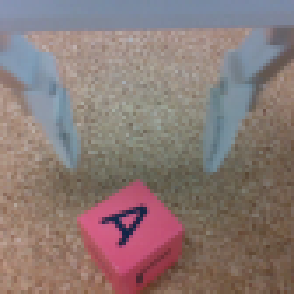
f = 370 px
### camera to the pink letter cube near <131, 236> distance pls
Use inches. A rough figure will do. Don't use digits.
six inches

